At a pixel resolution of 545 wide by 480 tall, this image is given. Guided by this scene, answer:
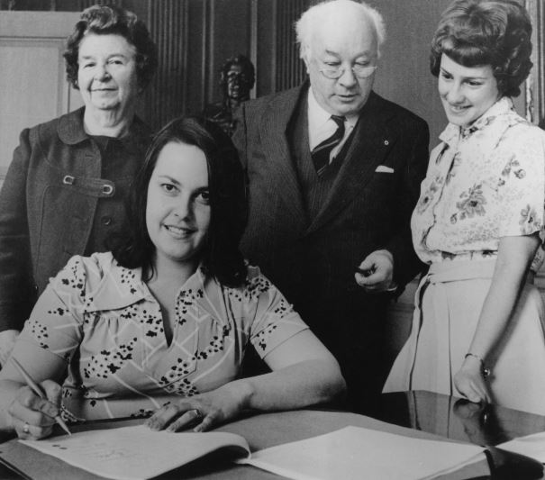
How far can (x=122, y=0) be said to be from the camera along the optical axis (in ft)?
5.57

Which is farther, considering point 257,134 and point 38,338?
point 257,134

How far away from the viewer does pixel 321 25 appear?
1.71 meters

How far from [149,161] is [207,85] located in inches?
10.8

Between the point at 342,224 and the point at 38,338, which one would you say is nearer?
the point at 38,338

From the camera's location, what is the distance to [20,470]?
0.87 meters

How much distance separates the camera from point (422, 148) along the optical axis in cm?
171

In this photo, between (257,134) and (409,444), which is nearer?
(409,444)

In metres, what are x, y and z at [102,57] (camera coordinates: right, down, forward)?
(-0.42, -0.45, 1.66)

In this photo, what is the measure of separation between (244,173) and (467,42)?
619mm

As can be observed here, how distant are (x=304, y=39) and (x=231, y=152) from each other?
0.37 metres

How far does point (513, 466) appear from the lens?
95 centimetres

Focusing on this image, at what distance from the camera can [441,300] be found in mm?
1610

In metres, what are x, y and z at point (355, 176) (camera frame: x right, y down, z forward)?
(0.21, -0.16, 1.72)

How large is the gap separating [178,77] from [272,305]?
620mm

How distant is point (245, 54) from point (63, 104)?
0.47 m

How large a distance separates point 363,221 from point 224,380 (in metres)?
0.53

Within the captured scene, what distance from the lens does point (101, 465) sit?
0.87 metres

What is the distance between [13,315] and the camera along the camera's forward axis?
5.27ft

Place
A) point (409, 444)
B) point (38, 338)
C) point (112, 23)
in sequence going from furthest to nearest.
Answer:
point (112, 23) → point (38, 338) → point (409, 444)

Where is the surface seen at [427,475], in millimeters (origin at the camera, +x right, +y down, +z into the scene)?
(200, 305, 876)

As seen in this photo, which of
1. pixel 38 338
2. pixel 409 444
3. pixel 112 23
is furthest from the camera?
pixel 112 23

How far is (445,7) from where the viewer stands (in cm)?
168
